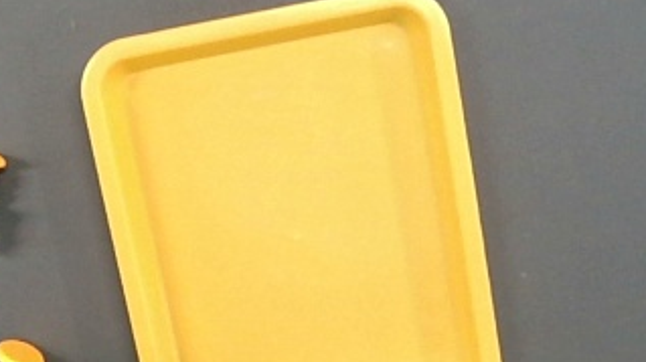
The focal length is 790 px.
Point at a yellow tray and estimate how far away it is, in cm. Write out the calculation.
Position in the image: (284, 162)
Edge pixels: (117, 262), (474, 201)
Apparent size = √((474 − 117)² + (262 − 201)²) = 362 px
True size ≈ 26.4 cm
Depth = focal length × true size / apparent size = 790 × 26.4 / 362 = 57.6 cm
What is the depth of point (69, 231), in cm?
60.6
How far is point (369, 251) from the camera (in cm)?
59.8
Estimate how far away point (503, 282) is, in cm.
60.1
